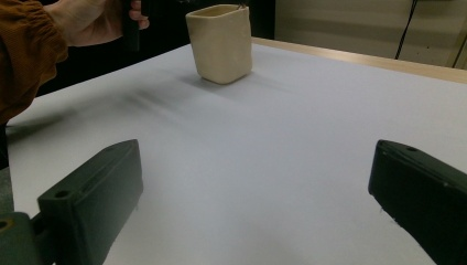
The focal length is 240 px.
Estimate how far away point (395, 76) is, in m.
0.36
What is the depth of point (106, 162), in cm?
7.1
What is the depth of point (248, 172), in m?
0.24
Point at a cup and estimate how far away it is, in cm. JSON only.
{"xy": [218, 23], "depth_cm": 34.4}
